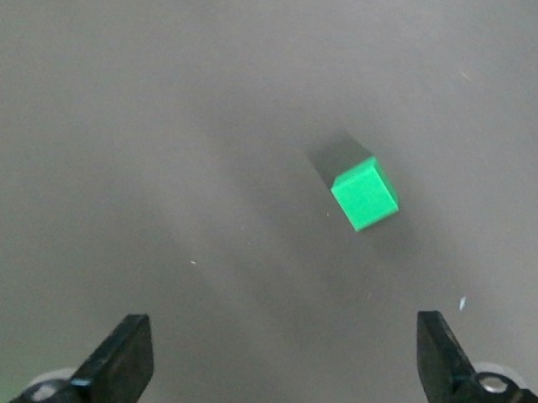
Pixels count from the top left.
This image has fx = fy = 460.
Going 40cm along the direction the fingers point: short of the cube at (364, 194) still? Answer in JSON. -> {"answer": false}
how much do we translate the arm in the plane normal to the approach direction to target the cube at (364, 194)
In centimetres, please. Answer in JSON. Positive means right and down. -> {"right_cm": 4.5, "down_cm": -3.2}
